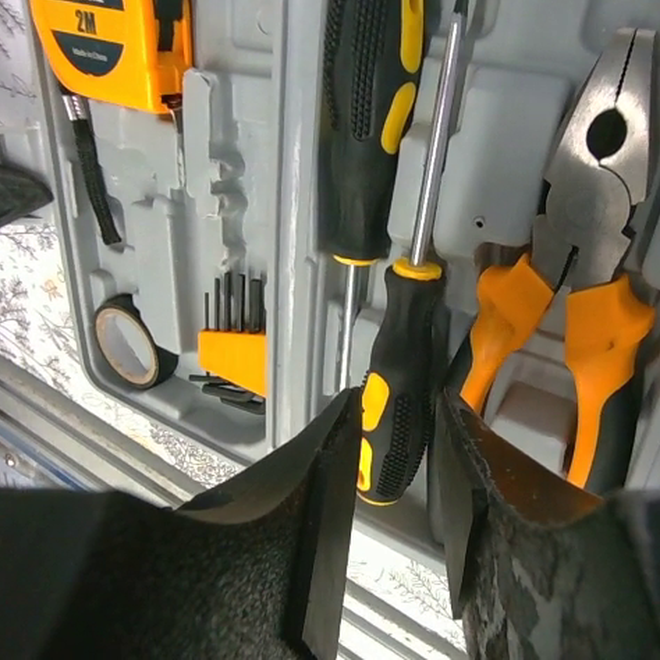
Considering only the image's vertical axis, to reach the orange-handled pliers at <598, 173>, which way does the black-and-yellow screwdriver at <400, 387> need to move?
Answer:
up
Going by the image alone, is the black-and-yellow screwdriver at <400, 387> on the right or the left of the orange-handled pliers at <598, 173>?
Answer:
left
